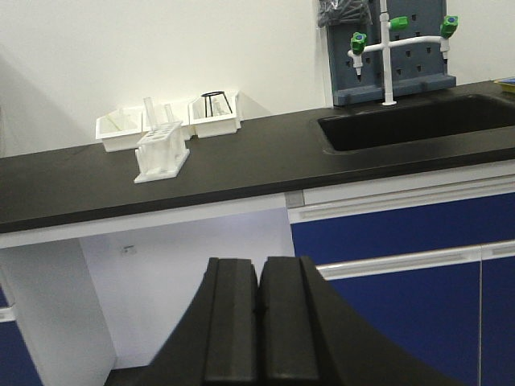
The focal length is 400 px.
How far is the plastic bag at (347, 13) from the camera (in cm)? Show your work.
Actual size ≈ 16.5 cm
Opposite edges: (319, 13), (369, 13)
Size in the image = 369 - 319 = 50 px
Distance from the camera = focal length × actual size / size in the image = 400 × 16.5 / 50 = 132.0 cm
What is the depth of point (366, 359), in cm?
7.0
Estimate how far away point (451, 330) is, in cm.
91.0
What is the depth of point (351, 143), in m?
1.312
